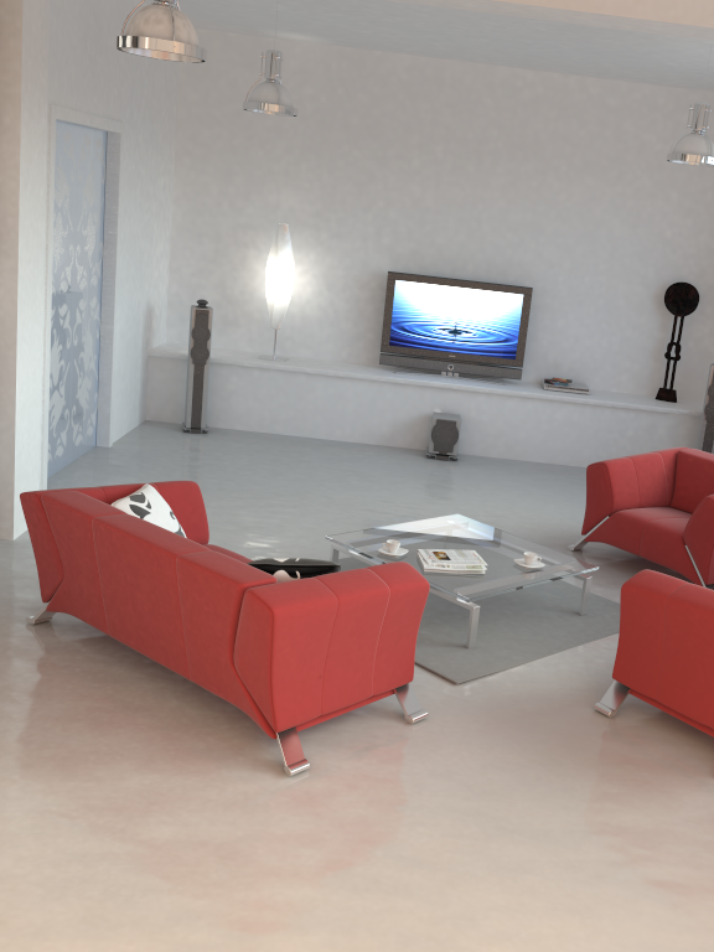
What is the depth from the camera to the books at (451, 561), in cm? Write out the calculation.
Edges: (419, 560), (485, 562)
Actual size parallel to the image plane: about 36.7 cm
Size in the image = sqrt((485 - 419)^2 + (562 - 560)^2) = 66 px
Focal length: about 1100 px
Depth = focal length * actual size / size in the image = 1100 * 36.7 / 66 = 611.7 cm
